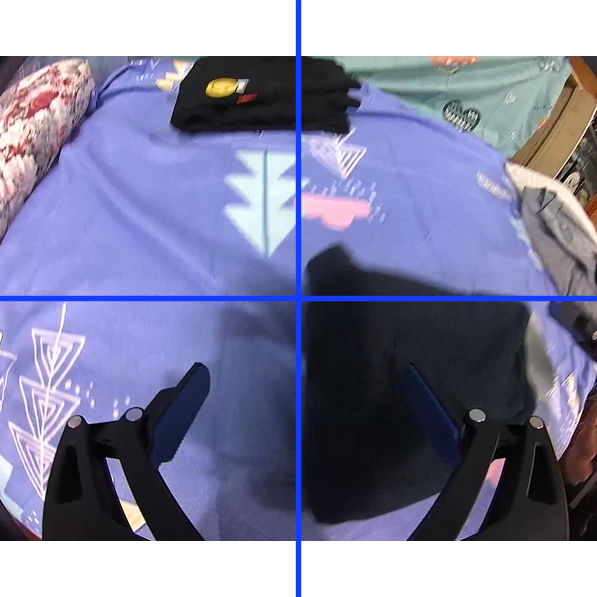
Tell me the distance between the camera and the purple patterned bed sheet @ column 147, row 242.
197 mm
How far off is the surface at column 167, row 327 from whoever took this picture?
170 mm
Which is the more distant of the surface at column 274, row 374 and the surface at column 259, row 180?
The surface at column 259, row 180
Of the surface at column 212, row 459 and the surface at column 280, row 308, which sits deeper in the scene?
The surface at column 280, row 308
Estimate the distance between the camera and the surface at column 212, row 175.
244 mm
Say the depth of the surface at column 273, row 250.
220 mm
